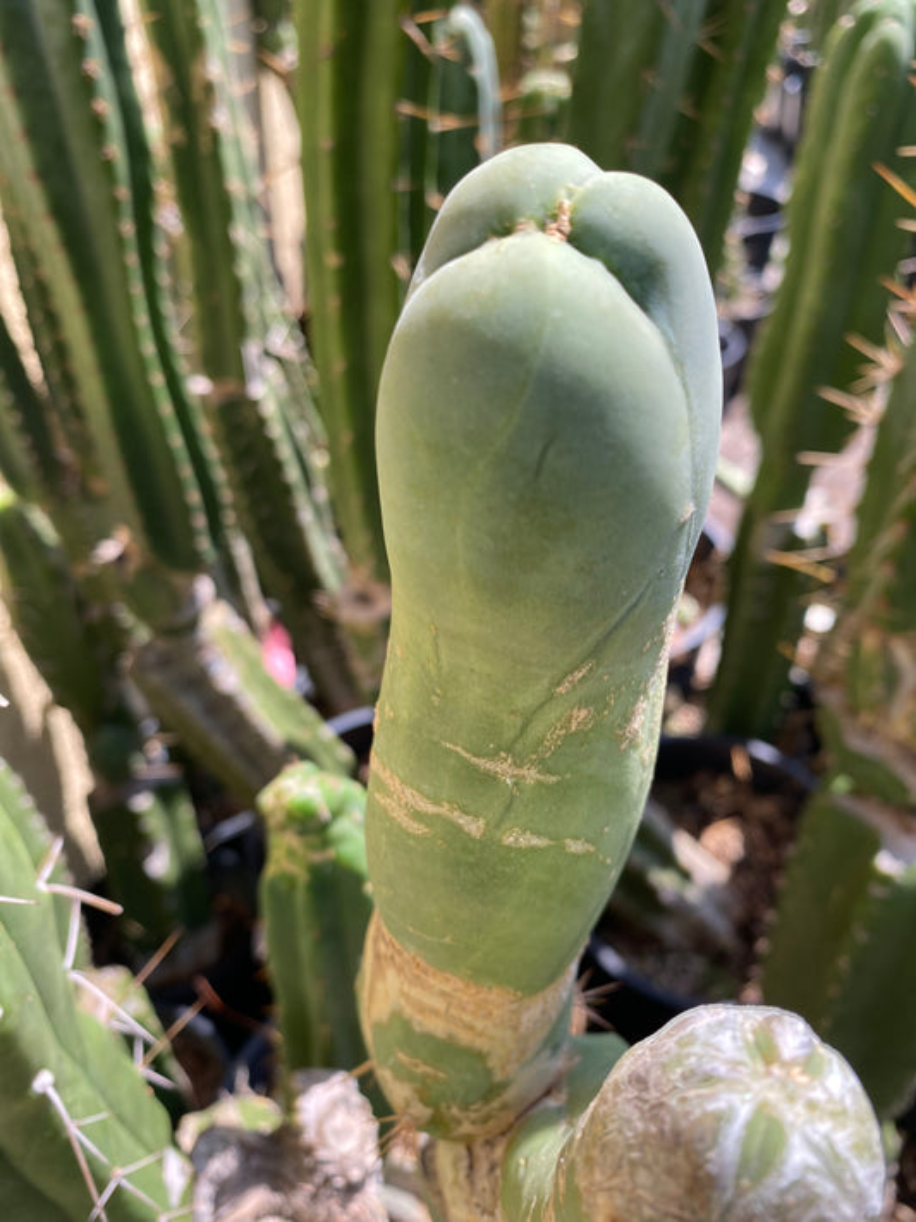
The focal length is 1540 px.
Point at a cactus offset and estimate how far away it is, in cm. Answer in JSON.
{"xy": [317, 911], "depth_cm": 29.2}
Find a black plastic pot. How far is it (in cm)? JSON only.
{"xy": [602, 956], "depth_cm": 41.2}
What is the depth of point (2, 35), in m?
0.317
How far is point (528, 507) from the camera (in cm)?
18.0
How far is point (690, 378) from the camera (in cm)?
18.1
